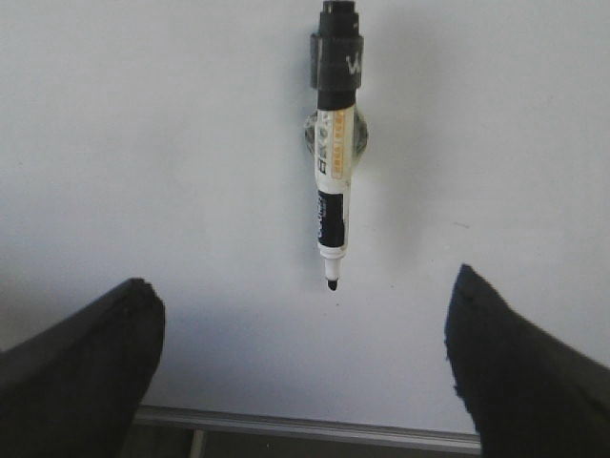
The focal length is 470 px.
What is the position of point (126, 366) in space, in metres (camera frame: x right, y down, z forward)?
(-0.037, 0.032, 0.096)

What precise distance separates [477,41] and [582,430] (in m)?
0.177

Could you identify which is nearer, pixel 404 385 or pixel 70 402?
pixel 70 402

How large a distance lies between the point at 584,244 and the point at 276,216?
160 millimetres

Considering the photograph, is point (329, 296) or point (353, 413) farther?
point (353, 413)

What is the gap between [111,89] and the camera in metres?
0.232

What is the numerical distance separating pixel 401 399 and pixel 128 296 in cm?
26.2

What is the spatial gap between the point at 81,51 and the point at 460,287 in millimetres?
207

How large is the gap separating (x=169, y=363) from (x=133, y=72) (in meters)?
0.195

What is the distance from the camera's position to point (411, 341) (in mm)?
287

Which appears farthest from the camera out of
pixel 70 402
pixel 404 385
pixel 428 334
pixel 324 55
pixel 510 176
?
pixel 404 385

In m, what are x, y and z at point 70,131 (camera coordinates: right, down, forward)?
(-0.122, -0.040, 0.244)

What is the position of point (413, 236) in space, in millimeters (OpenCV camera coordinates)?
(58, 15, 251)

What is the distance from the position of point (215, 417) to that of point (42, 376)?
11.84 inches

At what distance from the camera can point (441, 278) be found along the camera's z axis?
26.1 centimetres

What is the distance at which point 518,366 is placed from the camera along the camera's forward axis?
0.083 meters

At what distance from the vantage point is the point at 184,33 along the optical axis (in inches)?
8.55

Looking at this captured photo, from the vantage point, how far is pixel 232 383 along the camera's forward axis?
0.324m

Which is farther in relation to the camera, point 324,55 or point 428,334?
point 428,334

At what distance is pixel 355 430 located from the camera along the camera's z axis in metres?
0.329

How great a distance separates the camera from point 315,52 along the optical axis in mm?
187

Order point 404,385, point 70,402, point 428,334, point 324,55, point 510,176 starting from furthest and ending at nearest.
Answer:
point 404,385 → point 428,334 → point 510,176 → point 324,55 → point 70,402

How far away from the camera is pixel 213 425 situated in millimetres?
345
